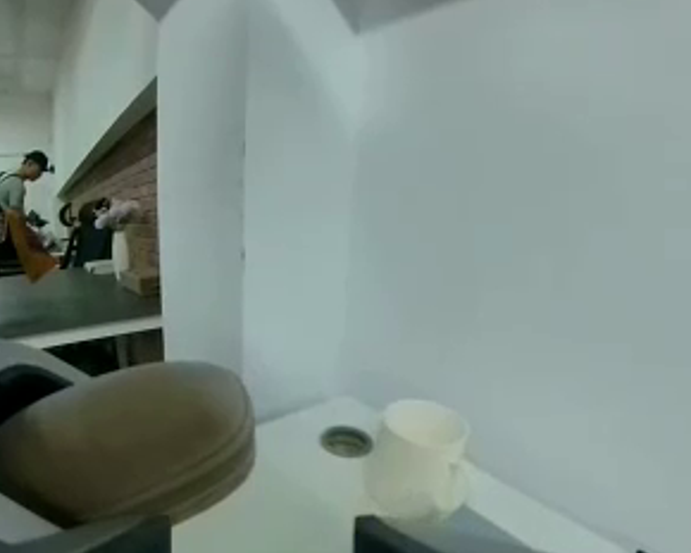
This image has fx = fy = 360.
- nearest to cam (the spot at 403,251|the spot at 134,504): spot at 134,504
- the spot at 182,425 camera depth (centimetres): 12
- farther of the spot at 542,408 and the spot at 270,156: spot at 270,156
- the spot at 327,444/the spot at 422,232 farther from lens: spot at 422,232
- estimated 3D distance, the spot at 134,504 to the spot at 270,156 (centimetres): 46
